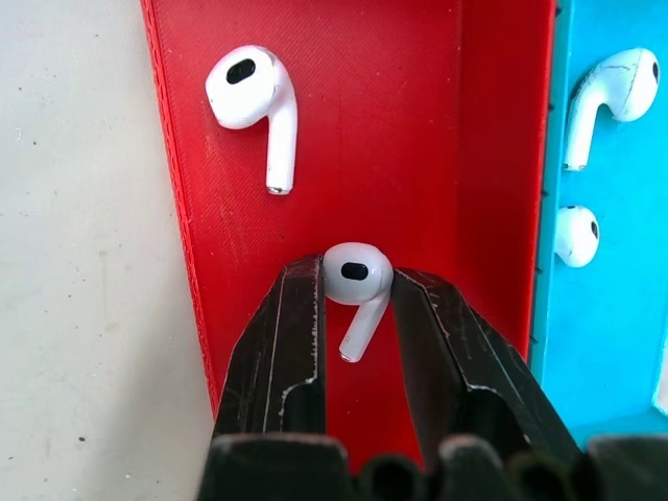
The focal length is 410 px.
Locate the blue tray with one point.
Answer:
(604, 314)

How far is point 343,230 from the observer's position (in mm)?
104

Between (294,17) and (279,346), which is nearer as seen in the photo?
(279,346)

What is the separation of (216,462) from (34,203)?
0.078 metres

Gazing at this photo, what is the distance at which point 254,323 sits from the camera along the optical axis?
0.071 m

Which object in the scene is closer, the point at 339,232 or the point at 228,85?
the point at 228,85

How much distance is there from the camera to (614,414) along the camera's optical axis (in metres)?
0.136

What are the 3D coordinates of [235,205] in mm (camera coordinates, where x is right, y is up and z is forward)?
(-22, 11, 97)

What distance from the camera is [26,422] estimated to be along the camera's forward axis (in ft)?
0.341

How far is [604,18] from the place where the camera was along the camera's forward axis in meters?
0.102

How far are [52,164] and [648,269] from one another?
16.4cm

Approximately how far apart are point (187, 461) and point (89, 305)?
52mm

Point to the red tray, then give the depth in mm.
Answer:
(416, 124), 101 mm

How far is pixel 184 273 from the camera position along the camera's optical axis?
102 millimetres

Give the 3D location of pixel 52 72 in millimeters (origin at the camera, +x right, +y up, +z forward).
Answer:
(-59, 38, 87)

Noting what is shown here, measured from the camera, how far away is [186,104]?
90 millimetres

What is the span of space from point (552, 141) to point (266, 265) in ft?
0.221

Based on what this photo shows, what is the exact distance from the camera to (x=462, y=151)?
4.04 inches
